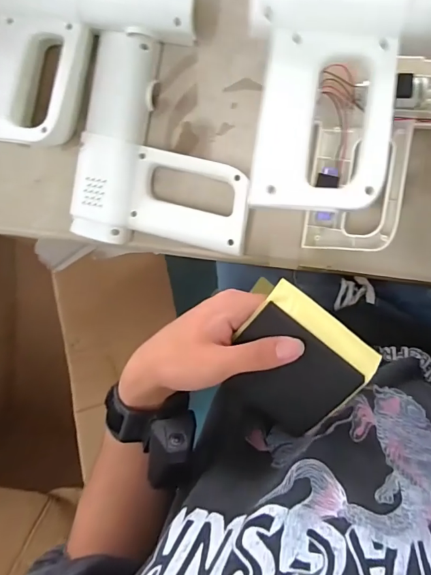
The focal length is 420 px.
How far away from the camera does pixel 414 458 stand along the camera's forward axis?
1.082 feet

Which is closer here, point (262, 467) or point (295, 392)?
point (262, 467)

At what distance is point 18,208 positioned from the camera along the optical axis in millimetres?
478

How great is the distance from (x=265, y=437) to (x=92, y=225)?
0.831ft

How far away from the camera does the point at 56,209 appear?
1.544 feet

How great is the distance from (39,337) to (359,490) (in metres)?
1.29

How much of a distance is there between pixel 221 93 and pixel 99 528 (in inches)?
16.05

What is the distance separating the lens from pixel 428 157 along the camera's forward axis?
37.0 centimetres

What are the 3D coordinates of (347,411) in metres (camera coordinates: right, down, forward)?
(0.111, 0.095, 0.351)

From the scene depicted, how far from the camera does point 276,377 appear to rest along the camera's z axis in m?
0.40

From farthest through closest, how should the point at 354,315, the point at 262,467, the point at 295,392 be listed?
the point at 354,315 > the point at 295,392 > the point at 262,467

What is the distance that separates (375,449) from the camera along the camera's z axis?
1.095ft

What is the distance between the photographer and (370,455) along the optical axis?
32.8 cm

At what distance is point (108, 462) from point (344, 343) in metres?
0.23

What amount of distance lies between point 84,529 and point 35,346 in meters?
1.09

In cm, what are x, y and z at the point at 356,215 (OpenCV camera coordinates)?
(14.3, -7.5, 39.5)

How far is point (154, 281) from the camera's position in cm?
91.1

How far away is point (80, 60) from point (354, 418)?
1.328 feet

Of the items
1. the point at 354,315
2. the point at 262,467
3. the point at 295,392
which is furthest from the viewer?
the point at 354,315

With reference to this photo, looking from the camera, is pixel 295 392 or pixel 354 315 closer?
pixel 295 392

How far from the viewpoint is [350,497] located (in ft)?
0.96

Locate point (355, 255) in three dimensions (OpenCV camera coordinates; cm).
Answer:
(14.2, -3.5, 40.0)
